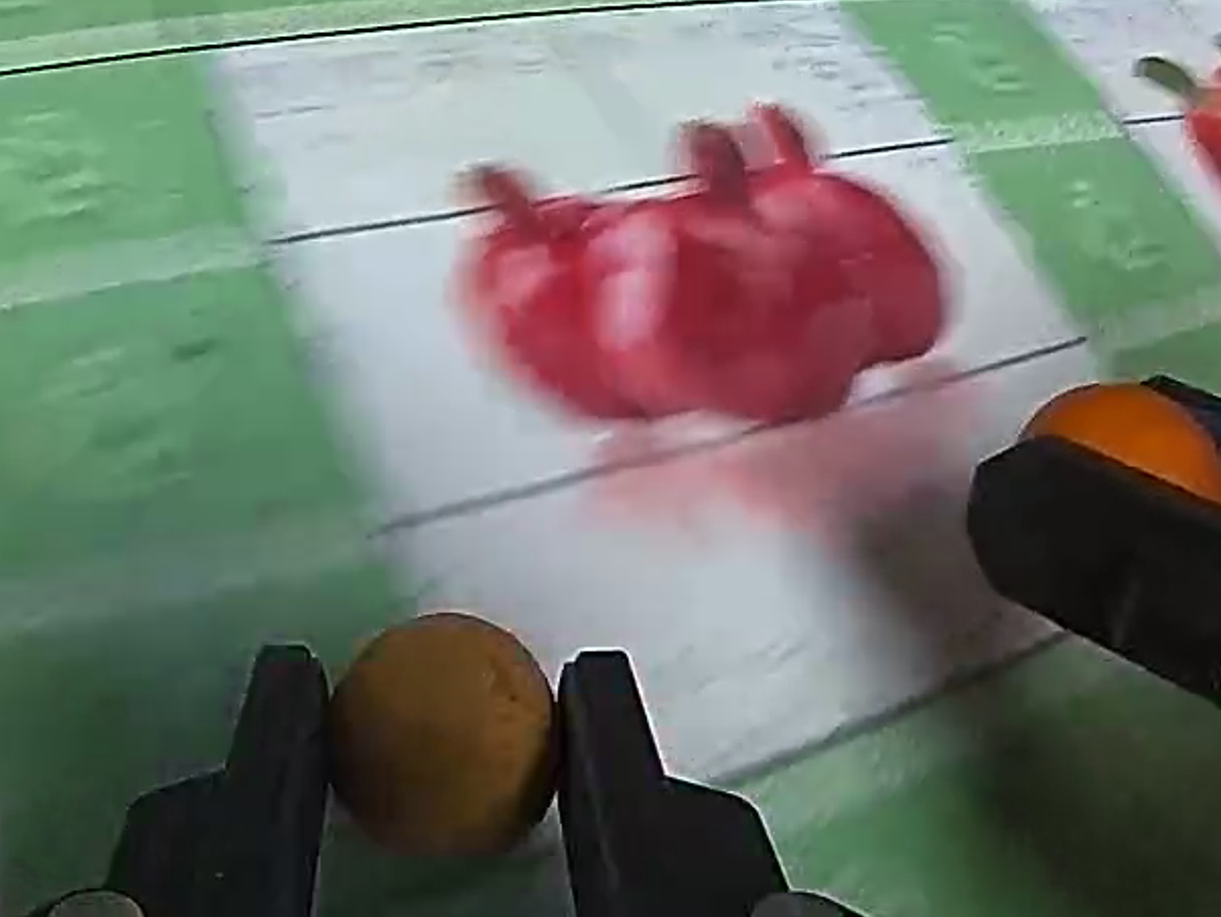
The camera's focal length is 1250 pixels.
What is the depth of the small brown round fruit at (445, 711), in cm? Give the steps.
True span ~ 2.4 cm
Edges: (445, 611), (445, 855)
Span in the image = 855 - 611 = 244 px
Distance = focal length * true span / span in the image = 1250 * 2.4 / 244 = 12.3 cm
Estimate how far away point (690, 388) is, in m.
0.186
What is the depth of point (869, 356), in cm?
19.7
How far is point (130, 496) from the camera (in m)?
0.160
